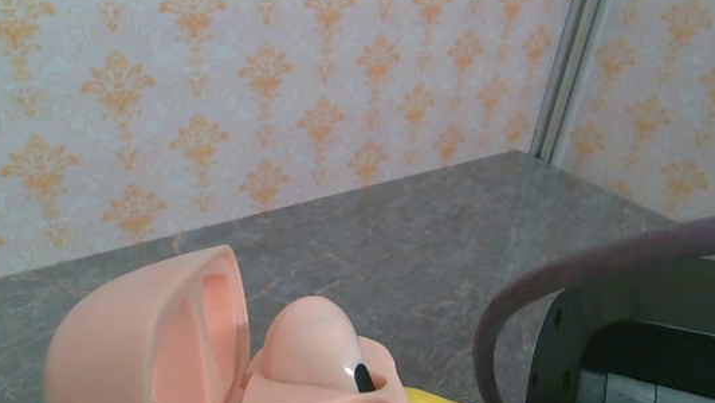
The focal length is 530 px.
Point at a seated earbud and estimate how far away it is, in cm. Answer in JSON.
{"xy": [311, 348], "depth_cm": 7.7}
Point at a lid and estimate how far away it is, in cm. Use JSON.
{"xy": [148, 357], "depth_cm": 5.7}
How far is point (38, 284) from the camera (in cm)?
46.3
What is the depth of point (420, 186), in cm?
68.4
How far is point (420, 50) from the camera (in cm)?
62.4
